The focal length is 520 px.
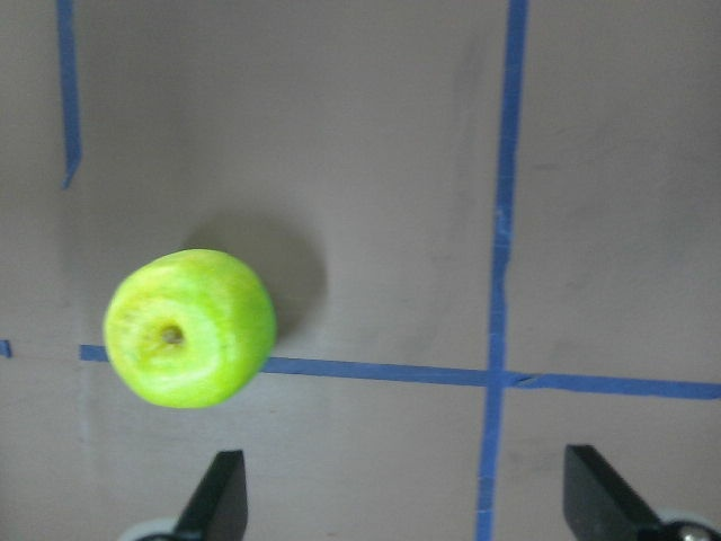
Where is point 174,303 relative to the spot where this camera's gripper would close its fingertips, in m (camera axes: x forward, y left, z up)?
(0.086, 0.100, 0.042)

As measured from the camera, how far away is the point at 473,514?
0.314 metres

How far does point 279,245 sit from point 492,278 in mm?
120

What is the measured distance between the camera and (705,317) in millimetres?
280

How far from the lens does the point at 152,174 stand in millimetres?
295

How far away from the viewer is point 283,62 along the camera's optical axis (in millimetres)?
277

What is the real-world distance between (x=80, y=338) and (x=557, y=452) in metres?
0.291

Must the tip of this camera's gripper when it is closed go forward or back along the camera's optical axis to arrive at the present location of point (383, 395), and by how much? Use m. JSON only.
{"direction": "forward", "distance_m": 0.146}

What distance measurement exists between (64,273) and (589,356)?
0.307m

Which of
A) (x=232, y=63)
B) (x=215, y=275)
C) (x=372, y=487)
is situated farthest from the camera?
(x=372, y=487)

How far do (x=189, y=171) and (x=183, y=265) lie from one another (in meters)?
0.068

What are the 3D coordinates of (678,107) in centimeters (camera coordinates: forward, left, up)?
(26.3, -15.9, 8.2)

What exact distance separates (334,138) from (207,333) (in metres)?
0.121

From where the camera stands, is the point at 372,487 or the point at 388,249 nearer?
the point at 388,249

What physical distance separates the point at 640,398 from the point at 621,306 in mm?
55

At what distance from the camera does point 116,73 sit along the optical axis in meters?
0.287

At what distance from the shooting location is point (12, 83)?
0.964ft

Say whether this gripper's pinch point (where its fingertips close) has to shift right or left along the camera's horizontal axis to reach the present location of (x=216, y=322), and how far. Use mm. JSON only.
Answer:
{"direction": "left", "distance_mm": 80}

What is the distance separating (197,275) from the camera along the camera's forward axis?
0.250 metres

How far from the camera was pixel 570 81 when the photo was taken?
26.5 centimetres

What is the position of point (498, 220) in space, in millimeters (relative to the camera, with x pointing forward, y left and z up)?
(281, -73, 27)

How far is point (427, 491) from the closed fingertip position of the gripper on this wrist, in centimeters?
17.4

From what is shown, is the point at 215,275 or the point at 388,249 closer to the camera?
the point at 215,275

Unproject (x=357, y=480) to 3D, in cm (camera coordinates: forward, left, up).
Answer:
(31.7, 0.3, -12.7)

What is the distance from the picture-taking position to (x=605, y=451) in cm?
29.9

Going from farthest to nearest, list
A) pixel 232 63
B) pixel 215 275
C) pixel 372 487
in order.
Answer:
pixel 372 487 → pixel 232 63 → pixel 215 275

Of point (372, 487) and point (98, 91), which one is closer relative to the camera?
point (98, 91)
